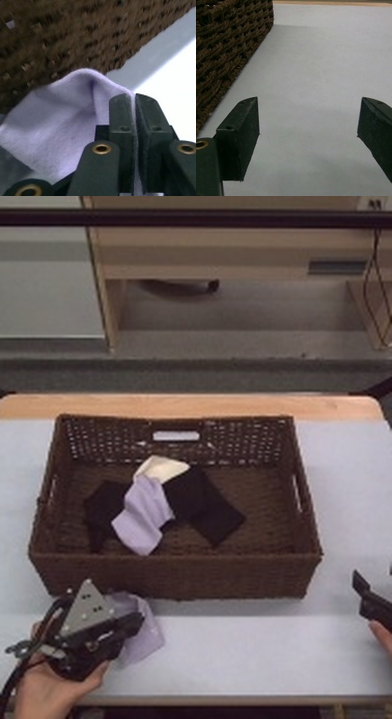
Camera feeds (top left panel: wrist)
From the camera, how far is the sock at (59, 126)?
0.119 meters.
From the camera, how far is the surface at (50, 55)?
0.121 meters.
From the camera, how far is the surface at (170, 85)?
0.177 meters.
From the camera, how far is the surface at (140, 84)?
0.177 meters.
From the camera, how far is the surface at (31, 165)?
0.109 meters.
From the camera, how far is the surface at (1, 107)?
0.119 meters.
